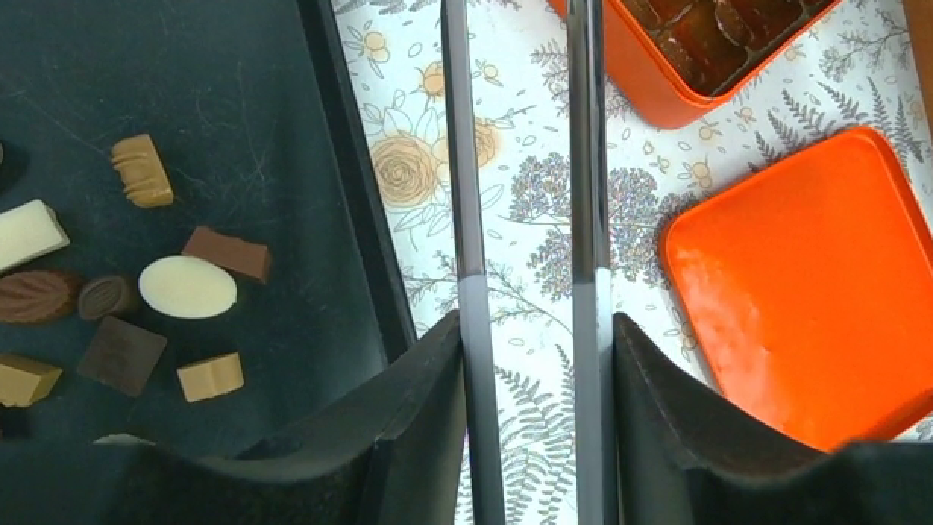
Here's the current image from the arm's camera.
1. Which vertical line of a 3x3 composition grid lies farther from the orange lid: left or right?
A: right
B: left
B
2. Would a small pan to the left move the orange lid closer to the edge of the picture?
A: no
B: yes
B
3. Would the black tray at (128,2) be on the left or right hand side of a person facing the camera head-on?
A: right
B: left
A
